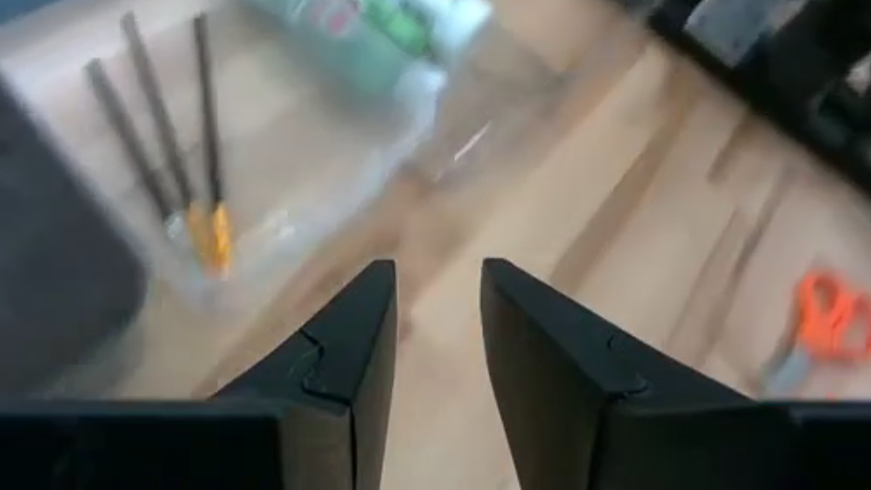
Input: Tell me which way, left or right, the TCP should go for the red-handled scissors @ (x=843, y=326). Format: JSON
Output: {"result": "right"}
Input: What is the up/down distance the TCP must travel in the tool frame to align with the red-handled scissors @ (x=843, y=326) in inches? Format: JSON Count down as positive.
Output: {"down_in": 5.7}
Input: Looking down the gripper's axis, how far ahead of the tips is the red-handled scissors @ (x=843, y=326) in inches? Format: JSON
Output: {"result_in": 7.7}
